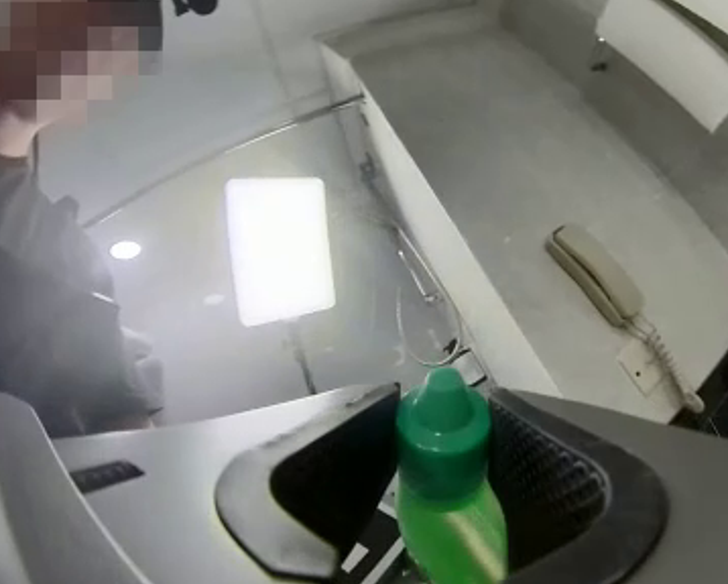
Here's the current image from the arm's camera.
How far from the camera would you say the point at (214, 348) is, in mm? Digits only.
1388
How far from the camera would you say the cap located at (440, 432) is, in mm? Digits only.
78
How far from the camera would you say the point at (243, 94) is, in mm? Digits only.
867
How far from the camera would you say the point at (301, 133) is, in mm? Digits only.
1085
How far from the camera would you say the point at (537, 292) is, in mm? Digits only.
504
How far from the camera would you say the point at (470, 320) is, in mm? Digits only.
808
